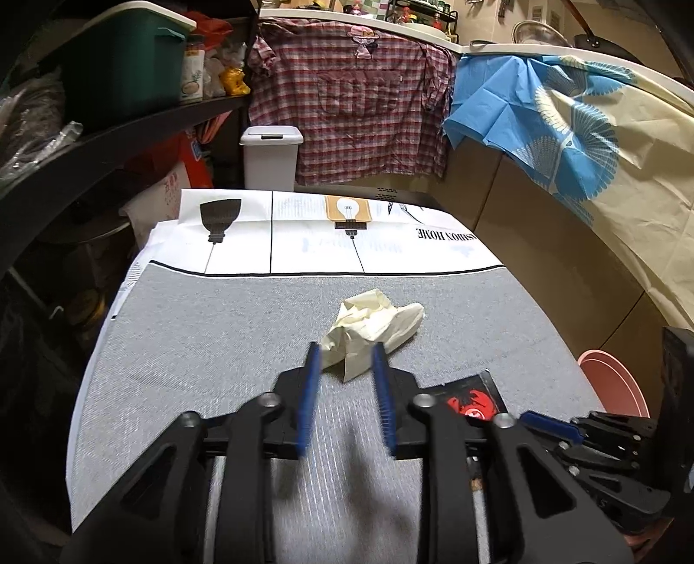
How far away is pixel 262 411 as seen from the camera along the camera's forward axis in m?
0.07

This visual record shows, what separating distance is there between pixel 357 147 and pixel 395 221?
2.469 ft

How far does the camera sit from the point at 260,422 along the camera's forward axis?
6.7 centimetres

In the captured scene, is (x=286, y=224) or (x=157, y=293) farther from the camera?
(x=286, y=224)

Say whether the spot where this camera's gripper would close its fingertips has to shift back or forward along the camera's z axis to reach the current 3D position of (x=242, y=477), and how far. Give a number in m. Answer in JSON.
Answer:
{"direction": "back", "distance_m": 0.084}

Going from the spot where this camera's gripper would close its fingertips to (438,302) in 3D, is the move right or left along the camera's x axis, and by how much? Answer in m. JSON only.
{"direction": "right", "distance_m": 0.092}

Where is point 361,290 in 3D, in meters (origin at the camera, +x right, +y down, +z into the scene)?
(0.013, 0.007, 0.257)

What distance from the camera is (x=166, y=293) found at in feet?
0.65

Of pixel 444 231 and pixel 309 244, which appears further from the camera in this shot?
pixel 444 231

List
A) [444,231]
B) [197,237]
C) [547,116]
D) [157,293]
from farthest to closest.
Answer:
[547,116], [444,231], [197,237], [157,293]

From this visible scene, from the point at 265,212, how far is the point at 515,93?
0.77 metres

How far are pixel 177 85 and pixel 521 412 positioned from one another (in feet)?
2.11

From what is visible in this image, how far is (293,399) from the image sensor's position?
0.265 ft

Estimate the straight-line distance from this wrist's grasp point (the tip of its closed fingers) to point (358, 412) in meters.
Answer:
0.06

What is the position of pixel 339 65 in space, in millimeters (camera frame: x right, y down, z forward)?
(-28, -778, 724)

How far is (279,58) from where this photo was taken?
0.66 m

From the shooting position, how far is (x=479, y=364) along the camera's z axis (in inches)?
8.05

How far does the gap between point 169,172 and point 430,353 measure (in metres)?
0.52

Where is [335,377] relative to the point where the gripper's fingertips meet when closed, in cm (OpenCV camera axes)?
(-0.8, 3.2, 5.2)

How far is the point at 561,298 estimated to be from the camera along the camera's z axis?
51.0 centimetres

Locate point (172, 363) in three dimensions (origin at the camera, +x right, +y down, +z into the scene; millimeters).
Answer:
(-126, 58, 156)

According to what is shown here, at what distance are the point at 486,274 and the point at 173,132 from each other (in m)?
0.47

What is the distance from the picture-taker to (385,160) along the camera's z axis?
1.00m

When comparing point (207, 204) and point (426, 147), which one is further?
point (426, 147)

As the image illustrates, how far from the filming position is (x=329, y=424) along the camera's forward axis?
0.15 meters

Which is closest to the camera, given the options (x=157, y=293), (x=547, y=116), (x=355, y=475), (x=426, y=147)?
(x=355, y=475)

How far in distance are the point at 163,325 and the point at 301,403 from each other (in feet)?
0.54
